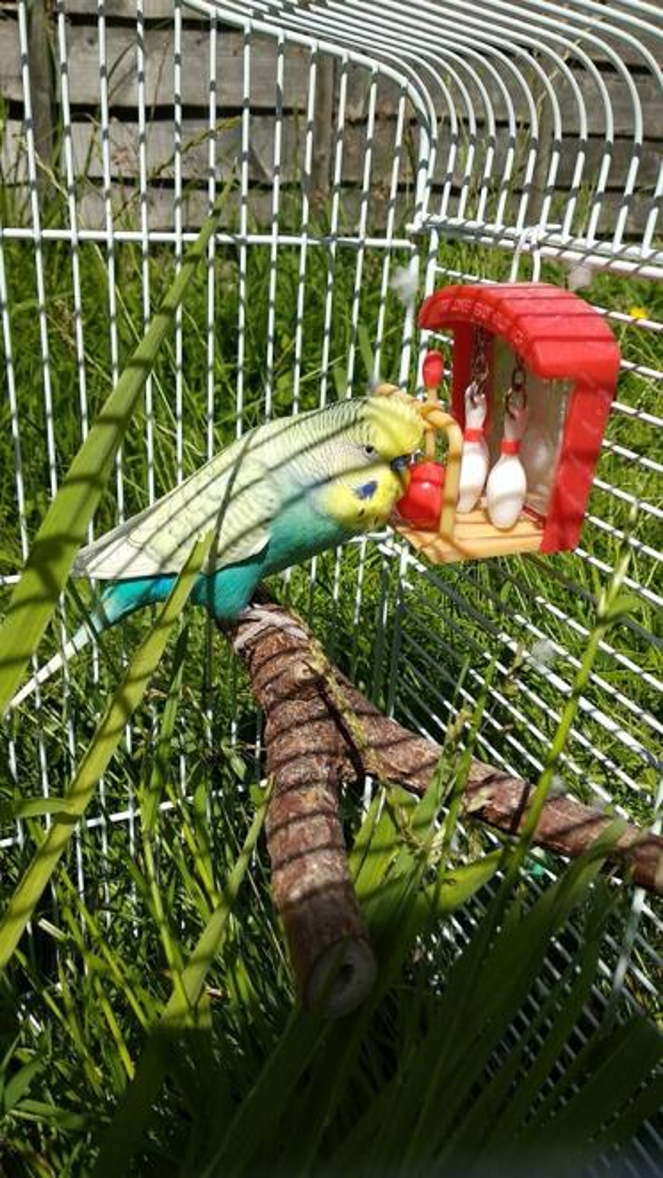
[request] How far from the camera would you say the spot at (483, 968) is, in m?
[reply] Close to 0.360 metres.
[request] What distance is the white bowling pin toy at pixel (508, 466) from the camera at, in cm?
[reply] Looks like 53.3 centimetres.
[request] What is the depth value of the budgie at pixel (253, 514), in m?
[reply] Depth: 0.527 metres.
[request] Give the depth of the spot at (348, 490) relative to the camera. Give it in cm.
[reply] 52.5 centimetres or so.
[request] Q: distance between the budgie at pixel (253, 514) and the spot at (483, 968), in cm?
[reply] Roughly 20.8 centimetres in a straight line.
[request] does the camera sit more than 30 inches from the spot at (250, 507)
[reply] no
